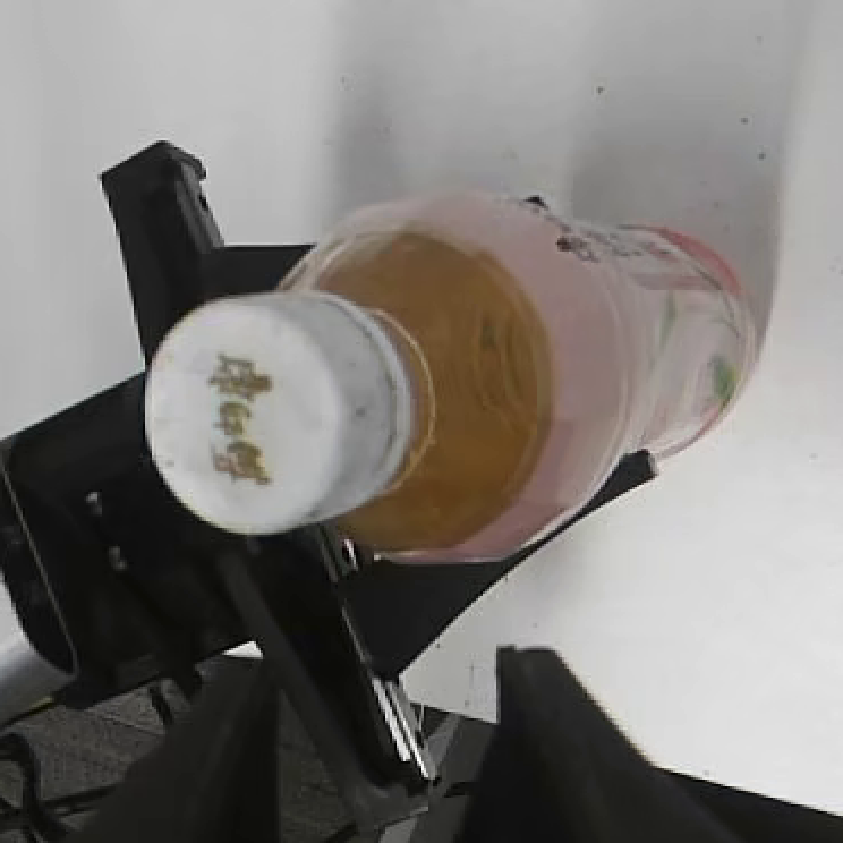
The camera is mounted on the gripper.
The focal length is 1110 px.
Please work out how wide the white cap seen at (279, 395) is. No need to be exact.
Around 0.03 metres across.
